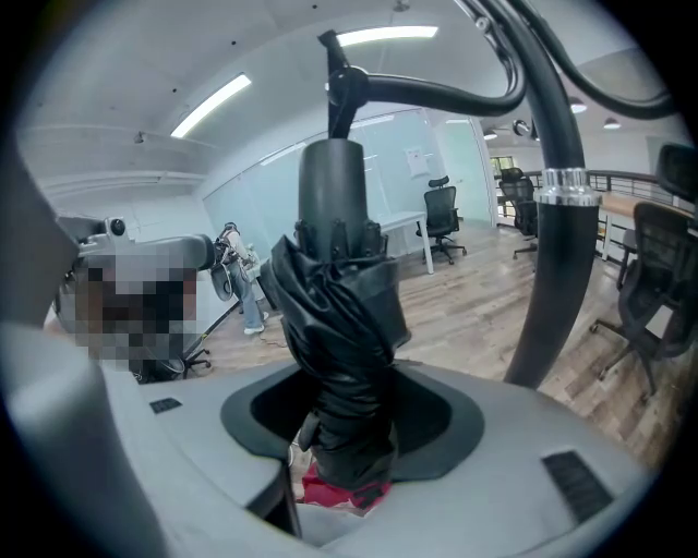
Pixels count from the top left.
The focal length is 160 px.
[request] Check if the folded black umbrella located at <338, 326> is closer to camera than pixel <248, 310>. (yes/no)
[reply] Yes
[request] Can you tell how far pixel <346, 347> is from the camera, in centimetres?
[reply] About 8.0 centimetres
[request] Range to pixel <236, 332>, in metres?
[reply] About 2.264 metres
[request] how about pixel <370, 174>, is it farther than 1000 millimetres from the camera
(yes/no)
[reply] Yes
